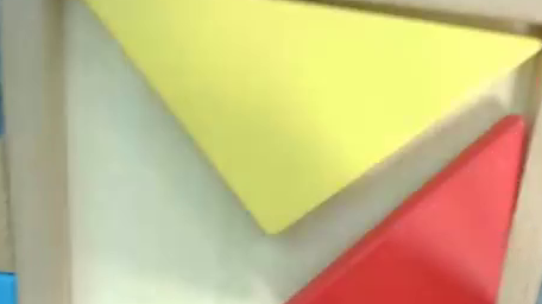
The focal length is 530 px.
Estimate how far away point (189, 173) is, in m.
0.126
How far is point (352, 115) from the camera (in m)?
0.111
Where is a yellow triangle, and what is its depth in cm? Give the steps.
Position in the image: (296, 93)
Edge pixels: (267, 230), (303, 2)
Apparent size = sqrt((303 - 267)**2 + (230 - 2)**2) = 231 px
Actual size ~ 4.8 cm
Distance = focal length * actual size / apparent size = 530 * 4.8 / 231 = 11.0 cm
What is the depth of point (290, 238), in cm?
12.8
